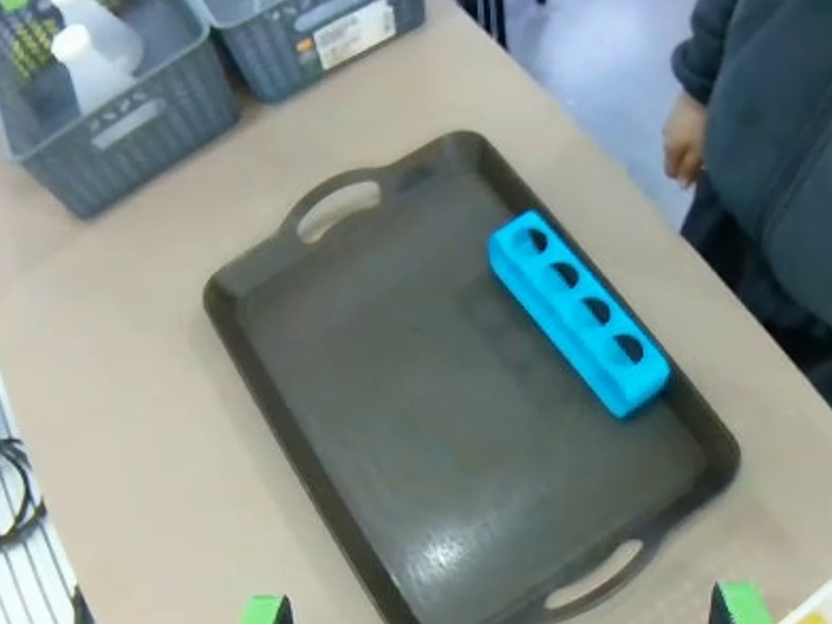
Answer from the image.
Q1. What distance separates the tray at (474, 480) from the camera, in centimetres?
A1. 58.1 cm

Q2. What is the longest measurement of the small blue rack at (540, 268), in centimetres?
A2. 17.4 cm

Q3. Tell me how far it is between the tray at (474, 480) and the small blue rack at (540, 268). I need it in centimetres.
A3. 16.8 cm

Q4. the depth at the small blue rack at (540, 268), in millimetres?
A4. 577 mm

